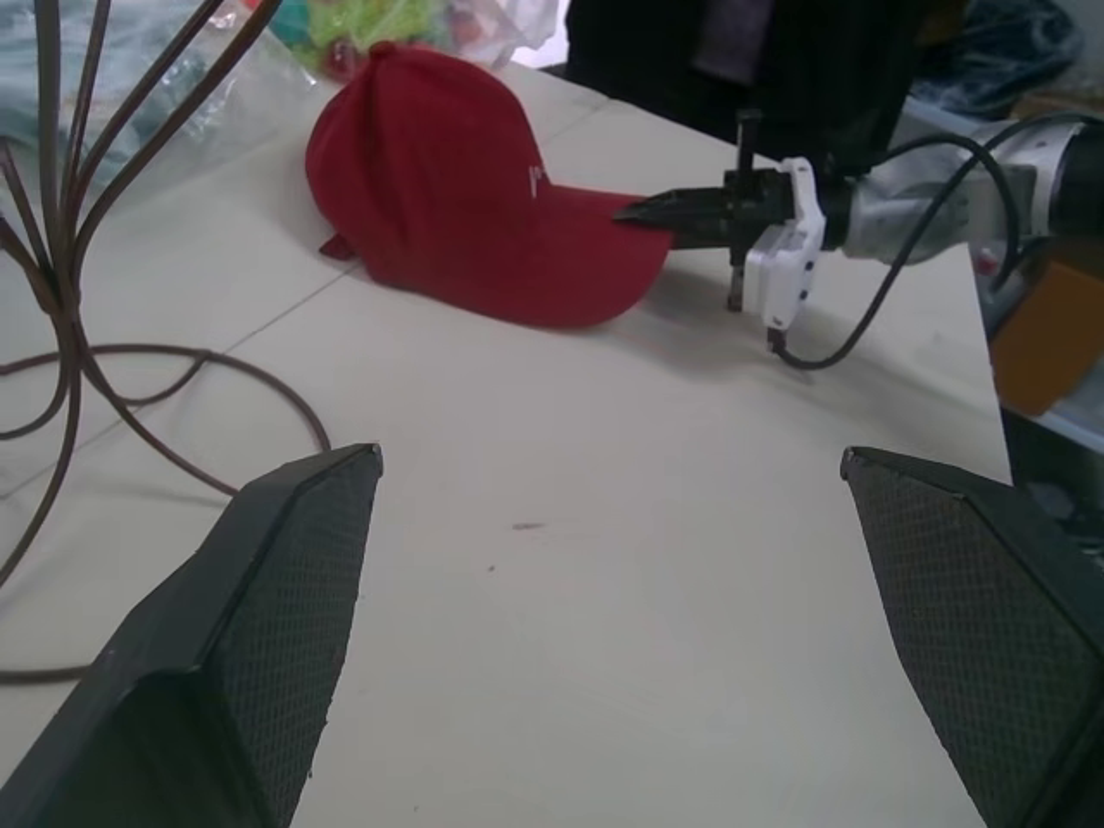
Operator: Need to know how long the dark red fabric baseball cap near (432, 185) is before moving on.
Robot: The object referred to as the dark red fabric baseball cap near (432, 185) is roughly 0.218 m long.
